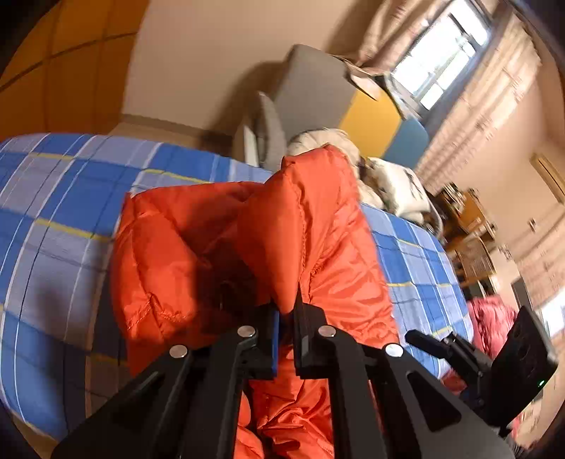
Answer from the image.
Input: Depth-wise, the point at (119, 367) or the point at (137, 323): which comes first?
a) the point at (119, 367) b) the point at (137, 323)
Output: b
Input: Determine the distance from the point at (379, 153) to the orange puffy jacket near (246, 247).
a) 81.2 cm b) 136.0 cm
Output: b
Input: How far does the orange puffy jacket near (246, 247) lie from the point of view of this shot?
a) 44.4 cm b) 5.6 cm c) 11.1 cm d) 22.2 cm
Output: c
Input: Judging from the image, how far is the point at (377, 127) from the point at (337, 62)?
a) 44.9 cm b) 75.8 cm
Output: a
